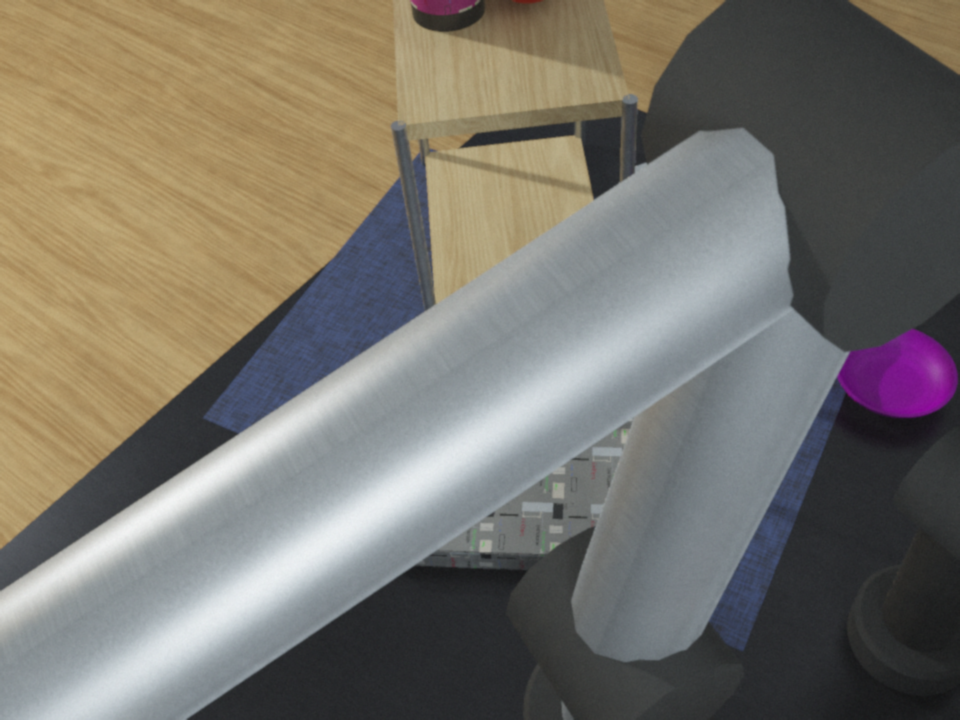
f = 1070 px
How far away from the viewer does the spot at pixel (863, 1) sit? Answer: About 285.1 cm
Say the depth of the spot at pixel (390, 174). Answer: About 257.1 cm
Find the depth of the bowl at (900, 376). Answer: About 91.8 cm
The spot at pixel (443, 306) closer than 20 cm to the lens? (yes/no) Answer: No
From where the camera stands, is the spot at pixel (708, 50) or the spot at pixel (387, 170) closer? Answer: The spot at pixel (708, 50)
